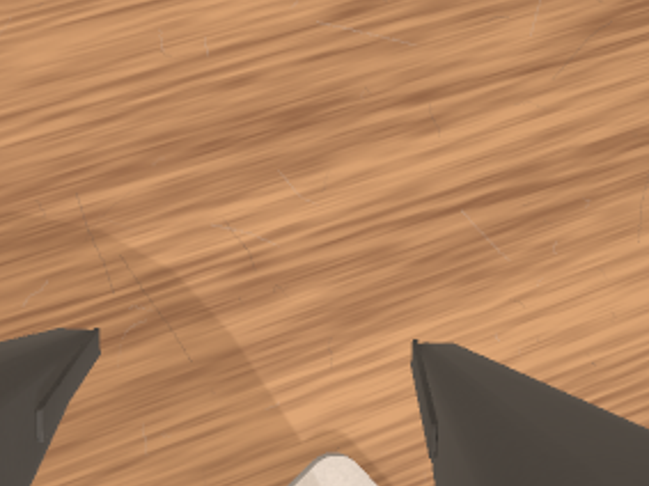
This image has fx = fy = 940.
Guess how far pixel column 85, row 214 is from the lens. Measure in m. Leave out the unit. 0.182
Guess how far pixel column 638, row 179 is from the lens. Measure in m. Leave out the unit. 0.211
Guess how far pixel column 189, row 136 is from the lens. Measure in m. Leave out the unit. 0.187
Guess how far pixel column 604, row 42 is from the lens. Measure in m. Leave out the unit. 0.208
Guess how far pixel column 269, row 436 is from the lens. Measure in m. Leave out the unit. 0.192
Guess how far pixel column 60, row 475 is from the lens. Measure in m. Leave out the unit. 0.182
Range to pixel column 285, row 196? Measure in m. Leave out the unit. 0.192
